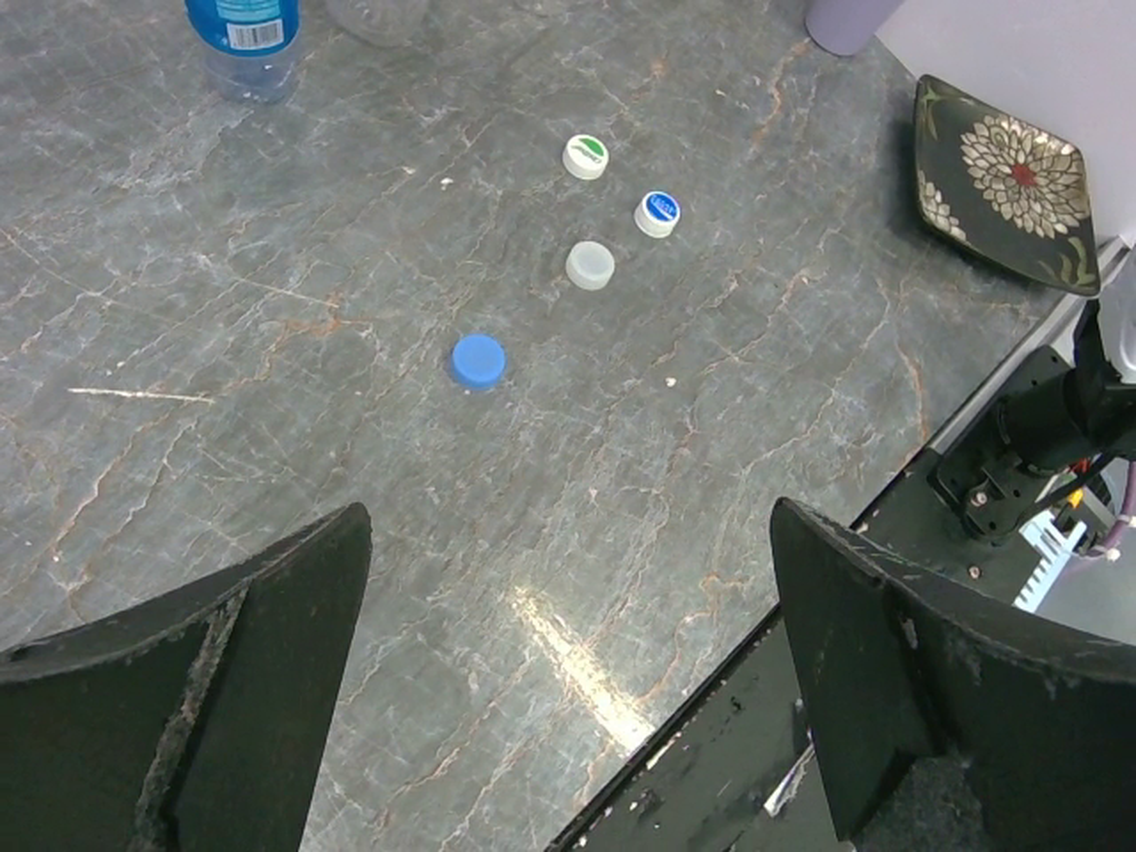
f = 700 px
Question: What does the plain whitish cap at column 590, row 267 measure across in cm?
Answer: 3.2 cm

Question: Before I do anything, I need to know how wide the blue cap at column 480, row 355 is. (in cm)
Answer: 3.2 cm

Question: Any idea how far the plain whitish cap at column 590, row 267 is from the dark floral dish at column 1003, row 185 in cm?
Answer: 44.5 cm

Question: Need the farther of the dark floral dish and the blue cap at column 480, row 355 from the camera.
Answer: the dark floral dish

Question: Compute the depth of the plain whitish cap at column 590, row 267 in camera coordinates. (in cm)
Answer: 46.7 cm

